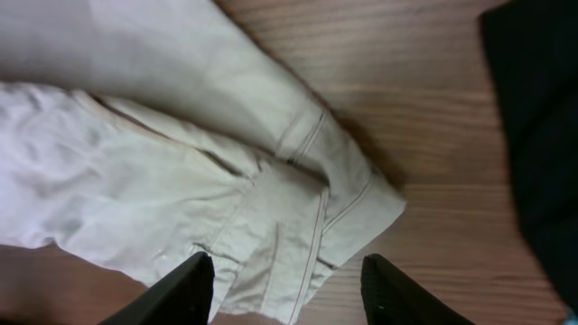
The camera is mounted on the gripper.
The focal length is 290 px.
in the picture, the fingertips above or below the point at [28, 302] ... Above
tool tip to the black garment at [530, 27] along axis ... 0.145 metres
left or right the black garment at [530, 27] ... Right
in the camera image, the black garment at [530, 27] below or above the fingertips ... Above
